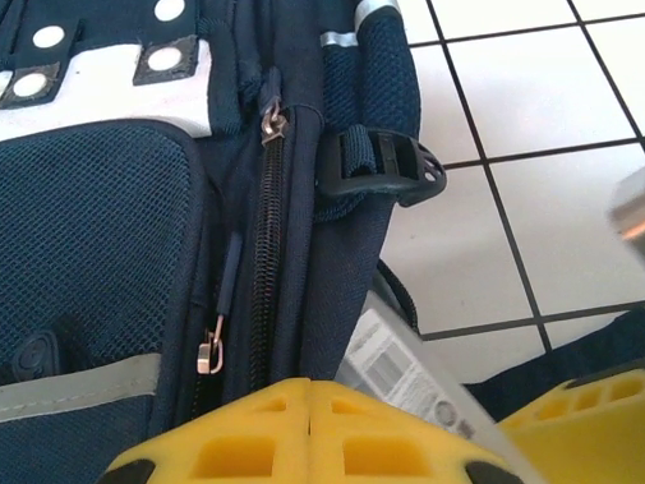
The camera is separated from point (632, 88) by 33.3 cm.
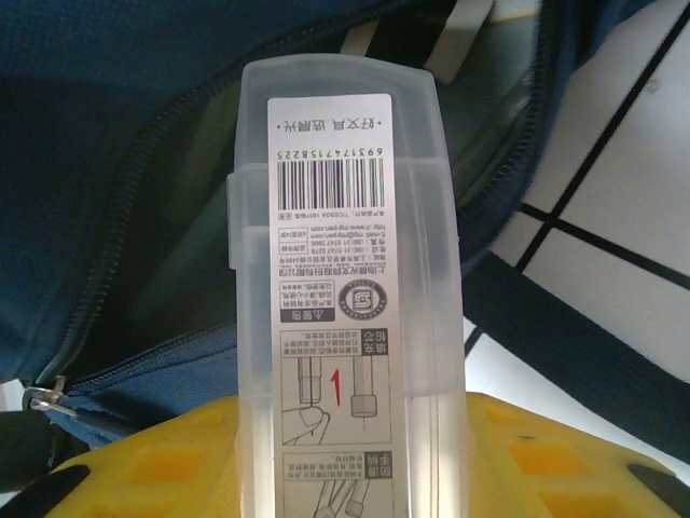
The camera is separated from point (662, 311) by 13.3 cm.
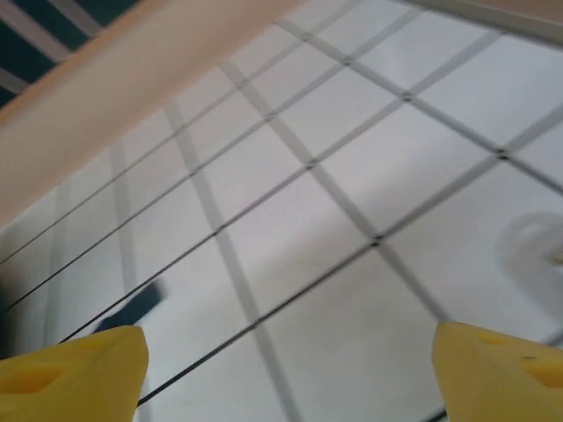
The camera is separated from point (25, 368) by 7.0 cm.
